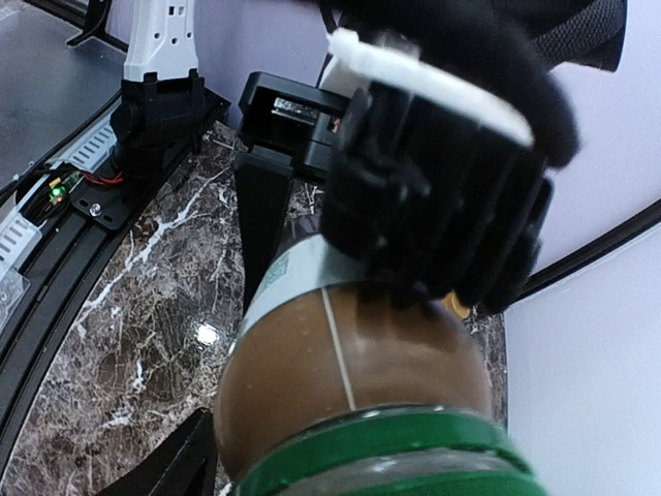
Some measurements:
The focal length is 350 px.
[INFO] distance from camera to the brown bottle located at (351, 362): 0.047 metres.
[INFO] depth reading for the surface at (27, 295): 0.261 metres.
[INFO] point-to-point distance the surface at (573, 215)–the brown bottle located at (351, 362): 0.706 metres.
